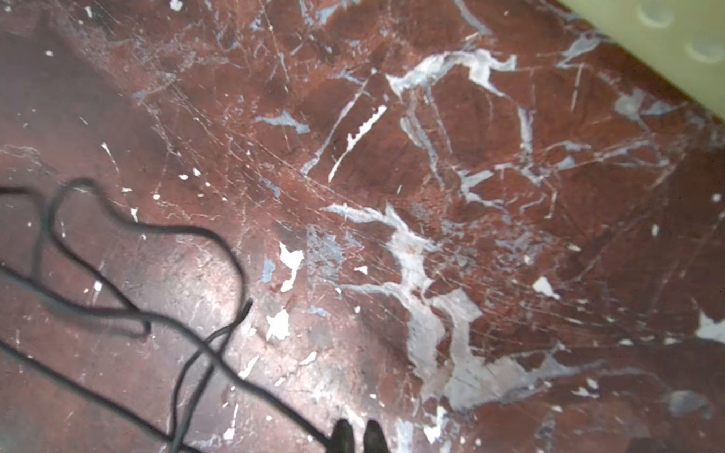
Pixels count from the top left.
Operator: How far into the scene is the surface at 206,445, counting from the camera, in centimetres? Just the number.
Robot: 14.3
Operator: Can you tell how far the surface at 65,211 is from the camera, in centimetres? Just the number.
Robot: 15.5
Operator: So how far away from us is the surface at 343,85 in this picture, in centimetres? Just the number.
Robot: 13.3
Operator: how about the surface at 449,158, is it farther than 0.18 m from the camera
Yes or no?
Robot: no
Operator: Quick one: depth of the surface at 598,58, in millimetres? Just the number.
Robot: 118
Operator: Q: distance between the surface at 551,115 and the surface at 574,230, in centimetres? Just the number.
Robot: 3.6
